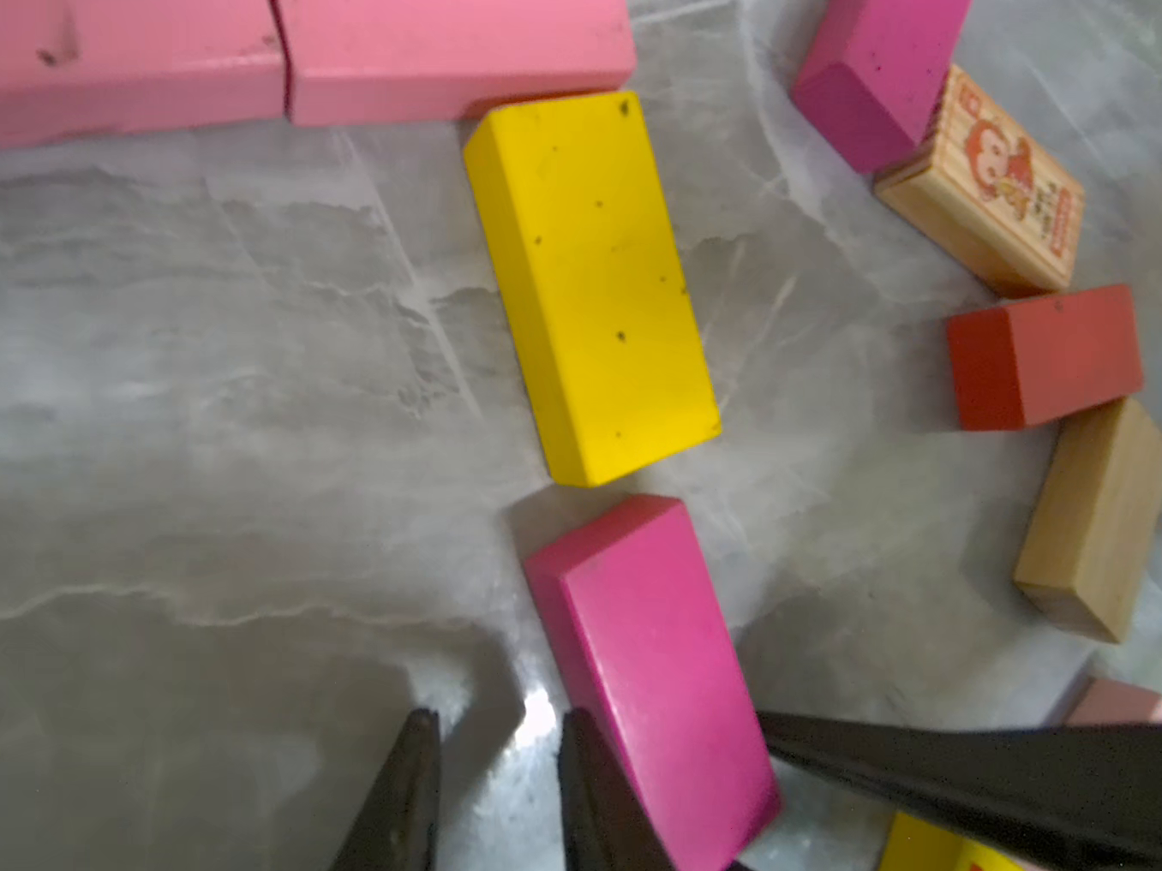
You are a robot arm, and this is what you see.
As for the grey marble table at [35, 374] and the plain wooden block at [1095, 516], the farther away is the plain wooden block.
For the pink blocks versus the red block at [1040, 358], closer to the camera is the pink blocks.
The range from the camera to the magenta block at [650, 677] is four inches.
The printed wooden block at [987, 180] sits six inches from the camera.
